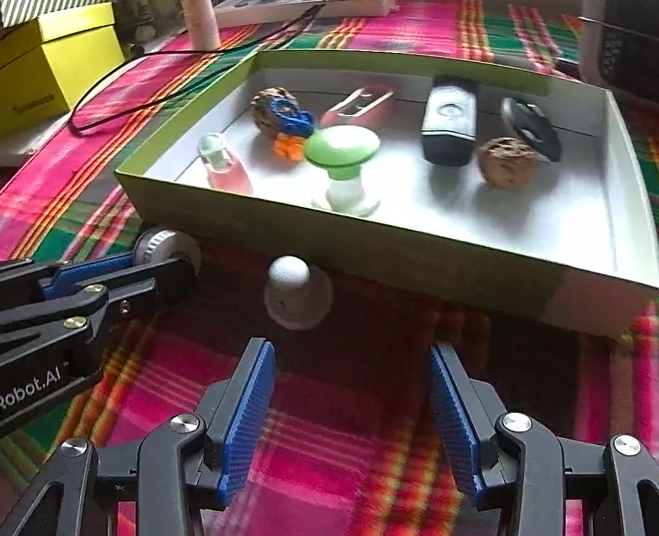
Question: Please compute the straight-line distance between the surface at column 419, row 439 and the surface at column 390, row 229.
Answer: 7.0 centimeters

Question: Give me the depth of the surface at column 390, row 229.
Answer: 12.5 centimeters

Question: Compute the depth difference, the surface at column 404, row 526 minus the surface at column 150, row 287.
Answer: -3.5 centimeters

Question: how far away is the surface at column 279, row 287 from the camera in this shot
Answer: 13.0 centimeters

